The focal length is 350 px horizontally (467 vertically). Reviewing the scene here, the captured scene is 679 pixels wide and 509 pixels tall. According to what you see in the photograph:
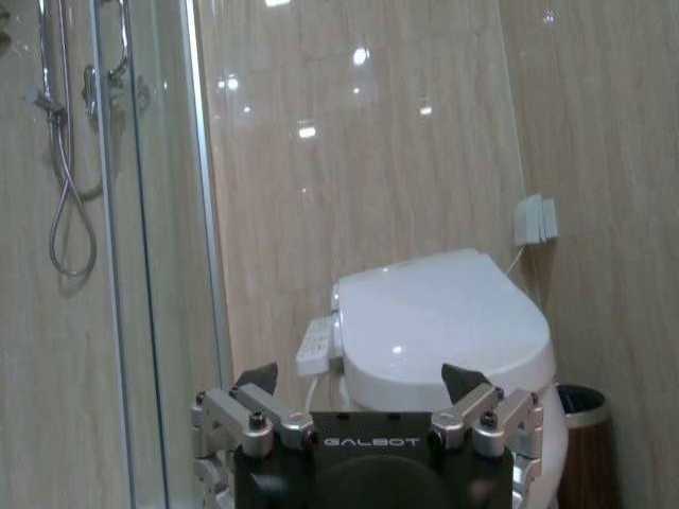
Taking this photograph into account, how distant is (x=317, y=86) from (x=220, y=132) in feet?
1.19

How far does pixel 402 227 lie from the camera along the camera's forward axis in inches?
46.26

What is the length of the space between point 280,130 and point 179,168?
14.33 inches

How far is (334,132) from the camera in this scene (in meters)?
1.20

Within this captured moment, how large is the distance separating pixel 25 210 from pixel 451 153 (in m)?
1.48

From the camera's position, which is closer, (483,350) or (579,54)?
(483,350)

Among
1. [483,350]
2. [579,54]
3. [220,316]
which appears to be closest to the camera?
[483,350]

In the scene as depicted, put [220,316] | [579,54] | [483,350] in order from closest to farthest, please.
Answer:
1. [483,350]
2. [579,54]
3. [220,316]

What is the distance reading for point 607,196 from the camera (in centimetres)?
82.7

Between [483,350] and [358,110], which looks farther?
[358,110]

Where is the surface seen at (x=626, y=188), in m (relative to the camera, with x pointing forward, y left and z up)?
(0.773, -0.637, 0.117)

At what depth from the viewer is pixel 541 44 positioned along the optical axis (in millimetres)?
1023

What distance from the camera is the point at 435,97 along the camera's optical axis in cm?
121.3

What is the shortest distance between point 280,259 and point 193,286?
0.996 ft

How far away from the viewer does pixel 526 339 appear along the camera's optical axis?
19.76 inches

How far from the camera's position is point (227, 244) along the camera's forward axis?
1.17 metres

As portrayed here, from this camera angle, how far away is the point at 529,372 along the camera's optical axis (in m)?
0.46

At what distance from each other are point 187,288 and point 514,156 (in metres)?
1.17

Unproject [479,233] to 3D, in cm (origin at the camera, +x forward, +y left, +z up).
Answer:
(117.2, -46.0, 6.2)

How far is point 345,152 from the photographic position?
1.20 metres

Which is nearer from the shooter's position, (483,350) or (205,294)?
(483,350)

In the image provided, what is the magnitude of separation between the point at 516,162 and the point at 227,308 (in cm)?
105.8

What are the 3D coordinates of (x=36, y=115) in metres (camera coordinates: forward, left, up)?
(1.200, 1.079, 0.375)
